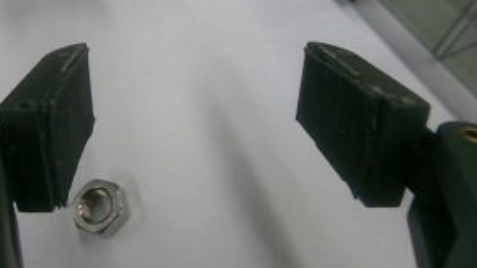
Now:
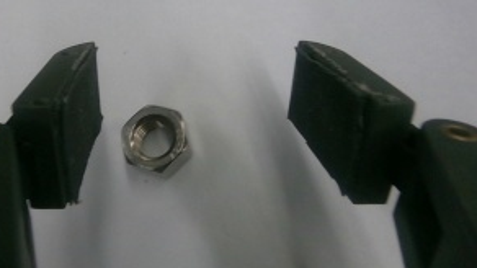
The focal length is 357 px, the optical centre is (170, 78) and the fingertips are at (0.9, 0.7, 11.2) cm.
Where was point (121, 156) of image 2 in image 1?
[73, 221]
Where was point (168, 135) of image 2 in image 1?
[109, 201]
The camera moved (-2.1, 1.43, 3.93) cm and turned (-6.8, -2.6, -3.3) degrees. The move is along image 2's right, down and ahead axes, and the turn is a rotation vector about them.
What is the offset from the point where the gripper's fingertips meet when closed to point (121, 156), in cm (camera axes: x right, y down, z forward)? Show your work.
In image 1: (73, 221)
Lens distortion: small
With the camera's turn undone = (73, 221) rotated by (6.8, 2.6, 3.3) degrees = (87, 168)
Shift in x = 87 - 121 = -34 px
Pixels from centre = 87 - 170 = -83 px
Depth = (focal length * move right - pixels from centre * move ahead) / shift = (357 * (-2.1) - (-83) * 3.93) / (-34) = (-749.7 - (-326.19)) / (-34) = -423.51 / (-34) = 12.5 cm
Right of the camera = (x - centre x) * depth / focal length = (121 - 170) * 12.5 / 357 = -1.7 cm
Down from the camera = (y - centre y) * depth / focal length = (156 - 78) * 12.5 / 357 = 2.7 cm
Offset = (right, down, depth) - fingertips = (-1.7, 2.7, 12.5) - (0.9, 0.7, 11.2) = (-2.6, 2.0, 1.3) cm
Between the fingers? no
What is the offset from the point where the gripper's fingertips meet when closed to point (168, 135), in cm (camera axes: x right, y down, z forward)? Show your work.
In image 1: (109, 201)
Lens distortion: small
With the camera's turn undone = (109, 201) rotated by (6.8, 2.6, 3.3) degrees = (122, 152)
Shift in x = 122 - 168 = -46 px
Pixels from centre = 122 - 170 = -48 px
Depth = (focal length * move right - pixels from centre * move ahead) / shift = (357 * (-2.1) - (-48) * 3.93) / (-46) = (-749.7 - (-188.64)) / (-46) = -561.06 / (-46) = 12.2 cm
Right of the camera = (x - centre x) * depth / focal length = (168 - 170) * 12.2 / 357 = -0.1 cm
Down from the camera = (y - centre y) * depth / focal length = (135 - 78) * 12.2 / 357 = 1.9 cm
Offset = (right, down, depth) - fingertips = (-0.1, 1.9, 12.2) - (0.9, 0.7, 11.2) = (-1.0, 1.2, 1.0) cm
Between the fingers? maybe
